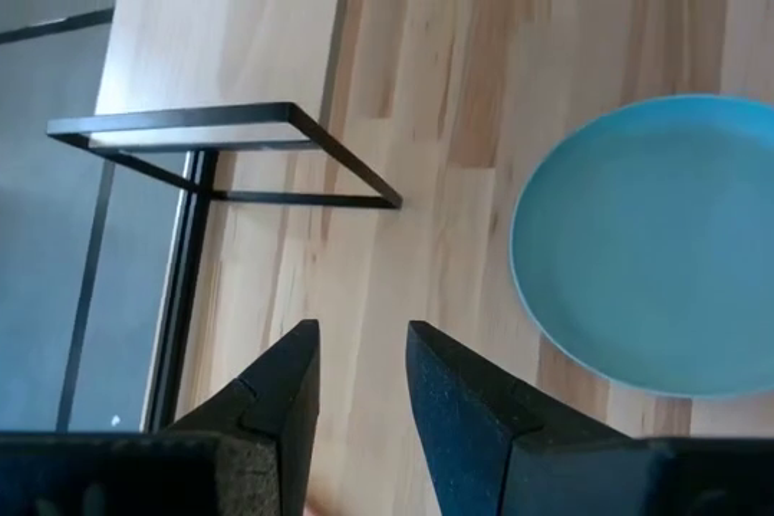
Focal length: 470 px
With respect to the fingers, the pale blue-green plate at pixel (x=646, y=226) is located on the right.
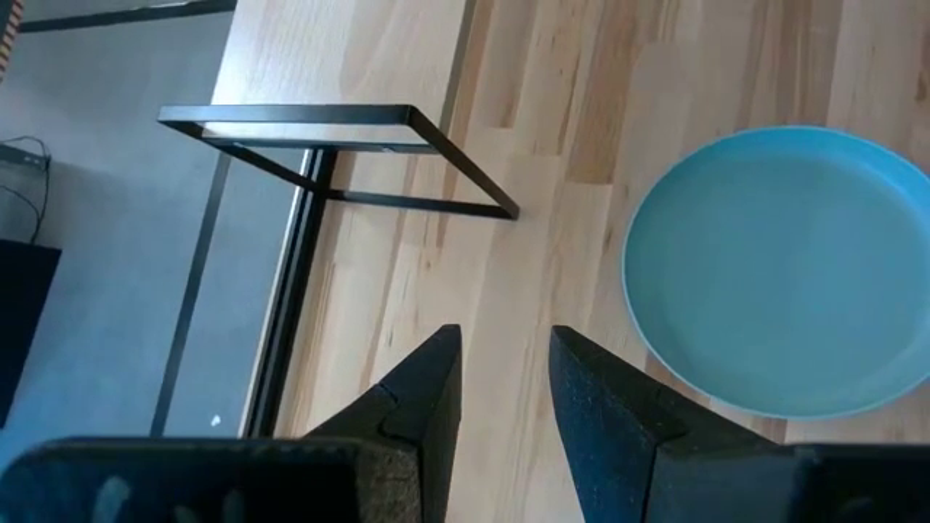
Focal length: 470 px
With respect to the fingers, the pale blue-green plate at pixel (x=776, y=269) is located on the right.
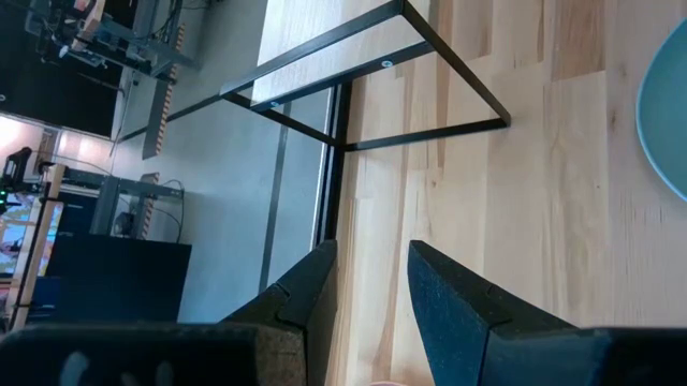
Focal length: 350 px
With respect to the fingers, the pale blue-green plate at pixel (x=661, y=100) is located on the right.
